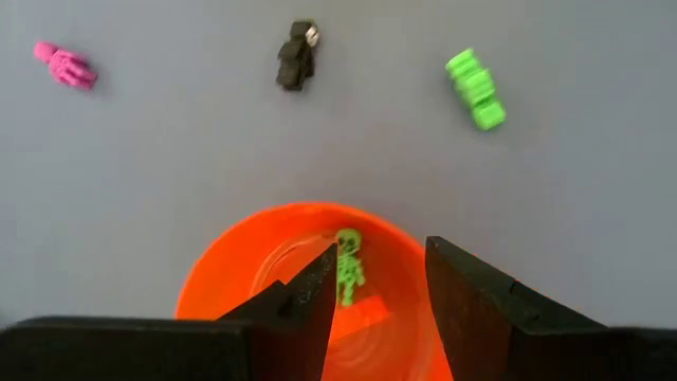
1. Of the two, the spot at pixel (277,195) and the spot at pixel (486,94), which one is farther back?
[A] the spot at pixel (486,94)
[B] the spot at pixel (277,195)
[B]
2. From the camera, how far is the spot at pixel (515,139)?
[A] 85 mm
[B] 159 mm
[B]
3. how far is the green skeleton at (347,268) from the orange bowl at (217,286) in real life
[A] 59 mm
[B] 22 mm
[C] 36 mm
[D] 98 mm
[A]
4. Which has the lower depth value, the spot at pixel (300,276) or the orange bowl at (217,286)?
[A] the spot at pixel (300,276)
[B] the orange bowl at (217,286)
[A]
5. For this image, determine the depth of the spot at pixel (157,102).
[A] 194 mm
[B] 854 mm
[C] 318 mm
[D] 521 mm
[A]
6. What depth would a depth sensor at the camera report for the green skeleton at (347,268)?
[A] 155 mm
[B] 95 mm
[A]
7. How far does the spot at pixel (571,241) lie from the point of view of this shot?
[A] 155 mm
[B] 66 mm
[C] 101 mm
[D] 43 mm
[A]
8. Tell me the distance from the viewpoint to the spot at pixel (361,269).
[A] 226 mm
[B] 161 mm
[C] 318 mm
[B]
